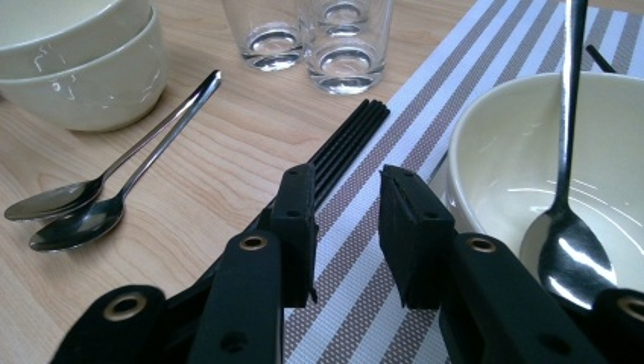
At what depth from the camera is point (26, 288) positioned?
0.18 meters

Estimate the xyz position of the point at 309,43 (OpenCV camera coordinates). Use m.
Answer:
(-0.009, -0.101, 0.240)

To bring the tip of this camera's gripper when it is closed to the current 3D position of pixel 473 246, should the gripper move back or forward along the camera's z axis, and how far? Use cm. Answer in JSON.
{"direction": "back", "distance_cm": 4.2}

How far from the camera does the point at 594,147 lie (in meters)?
0.16

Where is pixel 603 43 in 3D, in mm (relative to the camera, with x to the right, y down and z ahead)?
(239, -118, 277)

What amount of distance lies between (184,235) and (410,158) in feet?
0.48

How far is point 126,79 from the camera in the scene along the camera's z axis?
225 mm

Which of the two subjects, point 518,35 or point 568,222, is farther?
point 518,35

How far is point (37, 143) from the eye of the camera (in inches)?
10.13

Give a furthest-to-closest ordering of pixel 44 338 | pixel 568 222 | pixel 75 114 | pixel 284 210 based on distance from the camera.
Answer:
1. pixel 75 114
2. pixel 44 338
3. pixel 568 222
4. pixel 284 210

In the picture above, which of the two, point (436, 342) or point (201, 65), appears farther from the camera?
point (201, 65)

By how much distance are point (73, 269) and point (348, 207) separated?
16.0 cm

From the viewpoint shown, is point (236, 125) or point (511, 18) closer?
point (236, 125)

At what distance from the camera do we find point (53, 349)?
0.16m

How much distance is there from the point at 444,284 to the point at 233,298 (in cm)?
4.9

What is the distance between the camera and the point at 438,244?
0.07 m

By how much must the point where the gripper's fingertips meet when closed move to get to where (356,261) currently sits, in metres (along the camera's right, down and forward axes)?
(0.010, 0.035, 0.061)

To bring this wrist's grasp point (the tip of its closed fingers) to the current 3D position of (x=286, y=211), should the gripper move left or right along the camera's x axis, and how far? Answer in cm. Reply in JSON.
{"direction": "left", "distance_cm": 1.7}

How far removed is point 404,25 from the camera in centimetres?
32.4

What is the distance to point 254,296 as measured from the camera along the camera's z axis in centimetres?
5.6

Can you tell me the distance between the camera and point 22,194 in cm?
22.4

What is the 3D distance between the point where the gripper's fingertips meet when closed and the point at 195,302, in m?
0.06

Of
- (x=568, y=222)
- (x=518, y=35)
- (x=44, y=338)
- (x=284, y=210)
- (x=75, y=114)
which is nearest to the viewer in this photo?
(x=284, y=210)

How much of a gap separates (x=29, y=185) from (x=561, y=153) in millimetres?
322

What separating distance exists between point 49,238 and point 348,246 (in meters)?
0.16

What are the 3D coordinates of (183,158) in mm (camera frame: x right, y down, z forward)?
(-98, -17, 233)

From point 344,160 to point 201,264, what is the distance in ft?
0.35
